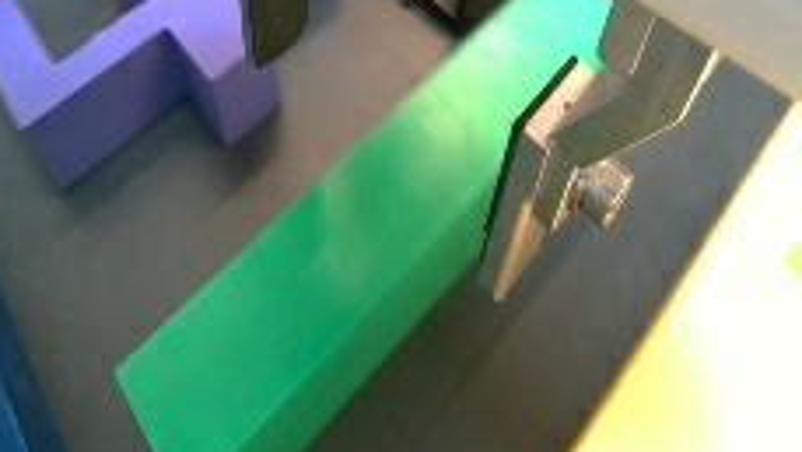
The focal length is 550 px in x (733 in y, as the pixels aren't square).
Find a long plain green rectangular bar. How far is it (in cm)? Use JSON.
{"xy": [236, 383], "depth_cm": 14.9}
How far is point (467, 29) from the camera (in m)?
0.254
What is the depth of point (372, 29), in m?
0.261
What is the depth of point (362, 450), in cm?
17.7
